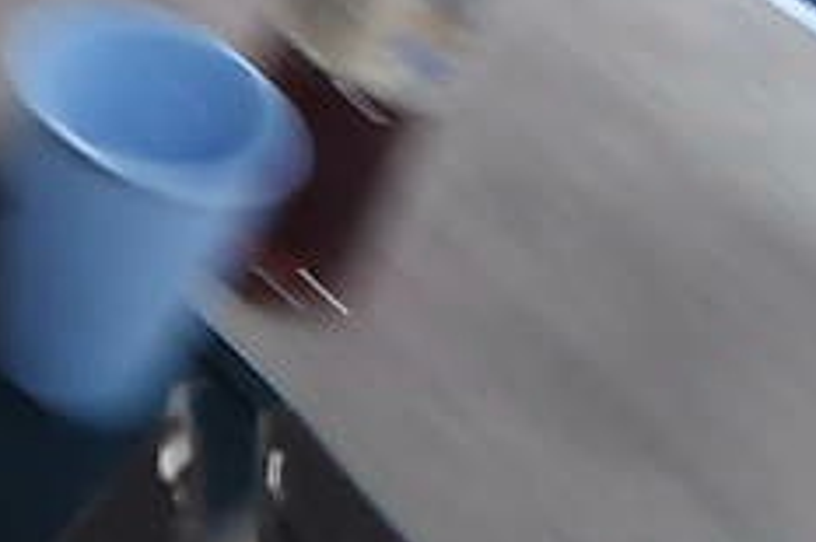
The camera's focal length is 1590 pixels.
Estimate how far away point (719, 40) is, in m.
0.95
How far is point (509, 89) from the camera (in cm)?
81.0
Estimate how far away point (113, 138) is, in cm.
53.4
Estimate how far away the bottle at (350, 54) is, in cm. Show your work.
Real size ≈ 6.4 cm
Endpoints: (269, 27), (445, 87)
Apparent size = √((445 - 269)² + (87 - 27)²) = 186 px
Distance from the camera = focal length × real size / apparent size = 1590 × 6.4 / 186 = 54.7 cm
